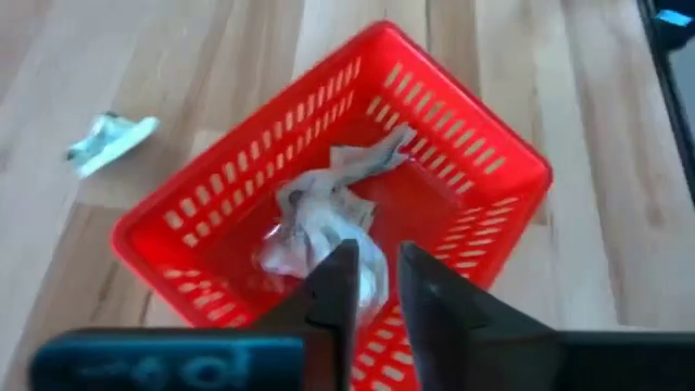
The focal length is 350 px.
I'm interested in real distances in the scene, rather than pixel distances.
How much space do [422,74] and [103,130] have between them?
0.162 m

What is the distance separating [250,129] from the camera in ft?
0.454

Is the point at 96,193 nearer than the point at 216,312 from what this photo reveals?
No

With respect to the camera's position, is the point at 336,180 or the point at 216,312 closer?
the point at 216,312

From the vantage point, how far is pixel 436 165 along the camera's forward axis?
0.681ft

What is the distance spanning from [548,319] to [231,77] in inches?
9.37

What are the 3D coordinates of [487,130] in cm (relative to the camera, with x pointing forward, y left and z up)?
(17.6, -6.9, 3.4)

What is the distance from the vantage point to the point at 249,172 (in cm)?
15.7

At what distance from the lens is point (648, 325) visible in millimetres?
227

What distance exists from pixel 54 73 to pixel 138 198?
0.082 meters

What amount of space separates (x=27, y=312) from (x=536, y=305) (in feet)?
0.840

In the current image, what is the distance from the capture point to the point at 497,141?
0.175m

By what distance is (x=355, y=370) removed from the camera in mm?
156

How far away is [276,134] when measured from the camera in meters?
0.155

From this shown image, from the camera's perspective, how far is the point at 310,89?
0.157m

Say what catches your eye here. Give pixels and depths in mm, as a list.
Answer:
- red basket [456, 120]: 182 mm

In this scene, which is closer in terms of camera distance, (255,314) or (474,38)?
(255,314)

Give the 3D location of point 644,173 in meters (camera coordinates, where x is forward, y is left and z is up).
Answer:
(0.276, -0.234, 0.020)
